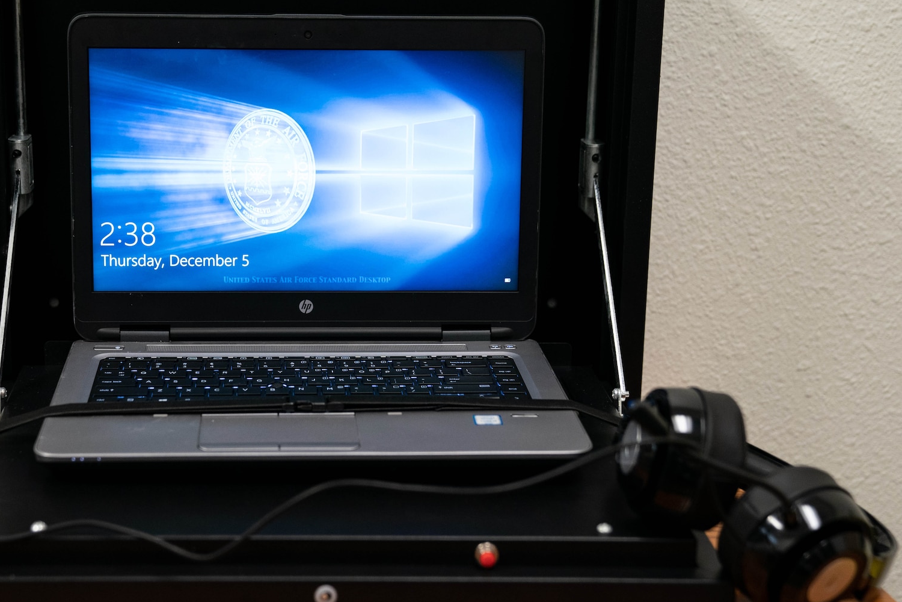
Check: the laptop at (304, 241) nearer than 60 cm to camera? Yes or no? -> no
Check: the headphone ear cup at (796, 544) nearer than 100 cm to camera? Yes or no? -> yes
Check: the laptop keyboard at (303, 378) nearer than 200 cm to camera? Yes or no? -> yes
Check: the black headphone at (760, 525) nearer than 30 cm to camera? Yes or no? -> no
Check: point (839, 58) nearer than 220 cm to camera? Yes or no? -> yes
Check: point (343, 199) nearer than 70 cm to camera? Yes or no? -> no
